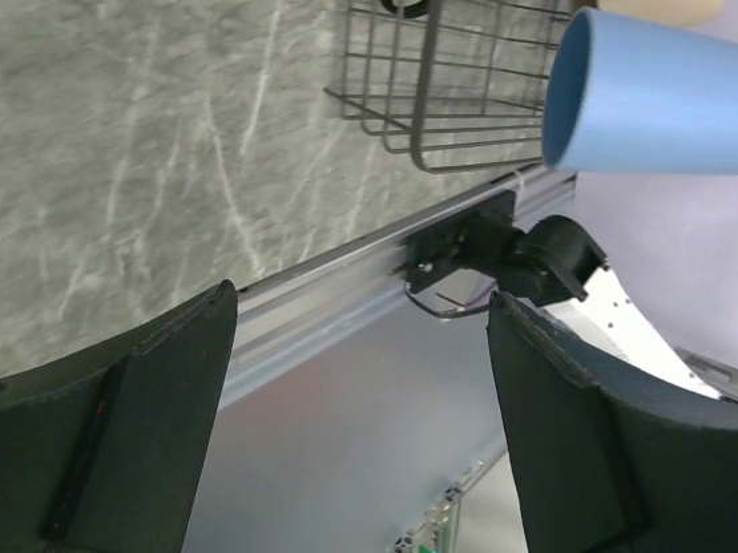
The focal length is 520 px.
[request] Should a rope on the blue cup at pixel (645, 97) be pulled rightwards to centre it in the frame?
[reply] no
[request] For the blue cup at pixel (645, 97) to be kept by the crop, which half of the frame should be trimmed off, left or right?
[reply] left
